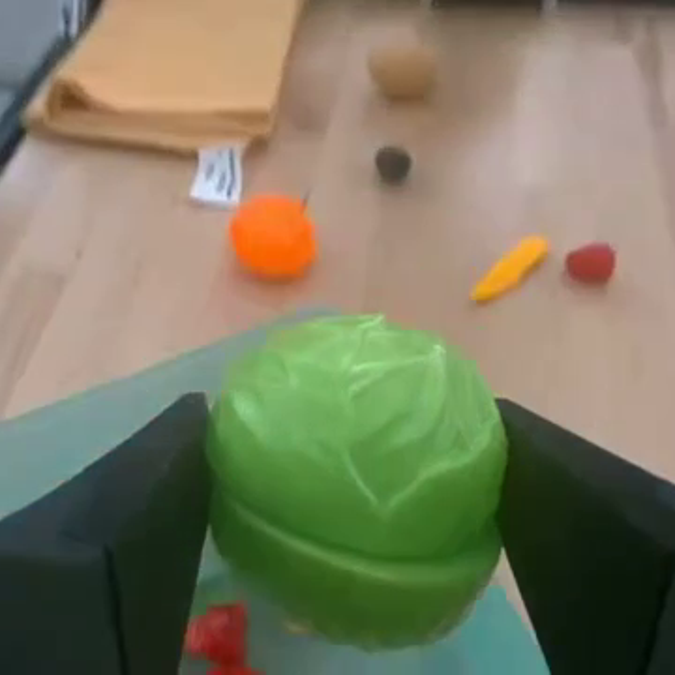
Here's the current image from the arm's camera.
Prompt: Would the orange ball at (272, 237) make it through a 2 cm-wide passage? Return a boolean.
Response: false

